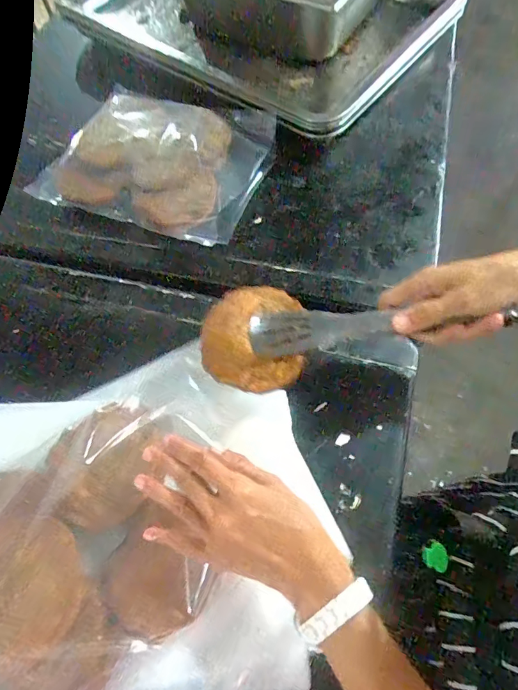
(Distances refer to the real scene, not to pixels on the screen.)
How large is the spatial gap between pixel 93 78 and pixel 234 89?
0.893 feet

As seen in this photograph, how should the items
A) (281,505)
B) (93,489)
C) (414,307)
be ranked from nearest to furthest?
(281,505) → (414,307) → (93,489)

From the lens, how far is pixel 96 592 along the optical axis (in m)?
0.35

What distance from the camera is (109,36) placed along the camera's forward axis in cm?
65.8

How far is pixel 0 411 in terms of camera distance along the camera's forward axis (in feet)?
1.38

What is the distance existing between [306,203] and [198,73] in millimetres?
248

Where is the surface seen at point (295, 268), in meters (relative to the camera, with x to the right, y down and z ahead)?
(0.045, -0.094, 0.520)

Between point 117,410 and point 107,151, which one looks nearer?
point 117,410

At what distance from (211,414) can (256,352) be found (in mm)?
100

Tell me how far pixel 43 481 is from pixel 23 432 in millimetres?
56

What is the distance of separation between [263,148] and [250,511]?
46.1 cm

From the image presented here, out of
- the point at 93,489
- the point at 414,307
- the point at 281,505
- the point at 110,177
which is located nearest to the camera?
the point at 281,505

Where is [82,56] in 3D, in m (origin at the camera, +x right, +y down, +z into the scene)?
(-0.286, -0.469, 0.688)

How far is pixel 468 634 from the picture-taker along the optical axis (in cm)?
34.5

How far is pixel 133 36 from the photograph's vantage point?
2.483ft

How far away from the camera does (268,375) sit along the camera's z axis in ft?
1.17

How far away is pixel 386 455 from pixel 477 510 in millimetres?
91

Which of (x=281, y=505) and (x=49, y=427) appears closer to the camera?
(x=281, y=505)

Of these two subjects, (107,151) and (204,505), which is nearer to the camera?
(204,505)

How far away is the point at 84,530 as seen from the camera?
371 mm

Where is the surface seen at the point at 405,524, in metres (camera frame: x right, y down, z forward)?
(0.138, 0.168, 0.398)

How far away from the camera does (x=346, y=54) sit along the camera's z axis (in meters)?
0.65

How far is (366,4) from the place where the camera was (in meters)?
0.65
